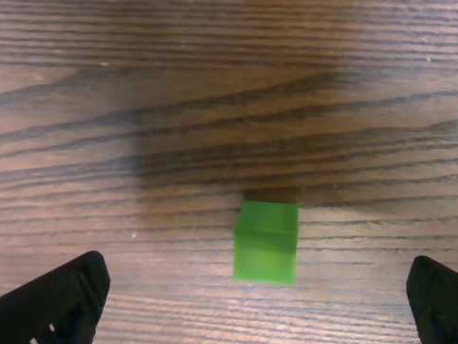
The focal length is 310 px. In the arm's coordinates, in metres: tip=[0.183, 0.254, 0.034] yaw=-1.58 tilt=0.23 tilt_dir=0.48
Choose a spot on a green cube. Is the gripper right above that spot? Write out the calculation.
Green cube: at (265, 242)
Spot straight below the gripper: (265, 235)
Error right in the image ≈ 0.000 m
Error up in the image ≈ -0.003 m
Image right, in the arm's axes = (cos(yaw), sin(yaw)) = (cos(-1.58), sin(-1.58)) = (-0.009, -1.000)
Image up, in the arm's axes = (-sin(yaw), cos(yaw)) = (1.000, -0.009)
Move = error right × image right + error up × image up = 0.000 × (-0.009, -1.000) + (-0.003) × (1.000, -0.009) = (-0.003, 0.000) m
Goal = tip + move = (0.183, 0.254) + (-0.003, 0.000) = (0.180, 0.254) m
Length of the move = √((-0.003)² + 0.000²) = 0.003 m
Lined up (within 0.02 m)? 0.003 < 0.02, so yes
